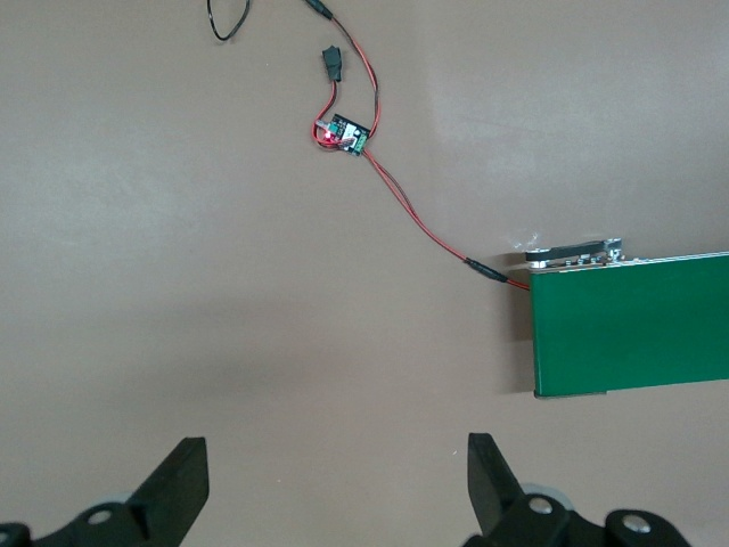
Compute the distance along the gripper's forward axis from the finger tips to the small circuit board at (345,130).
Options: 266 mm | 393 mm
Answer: 393 mm
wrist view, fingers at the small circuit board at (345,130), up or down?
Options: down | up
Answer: up
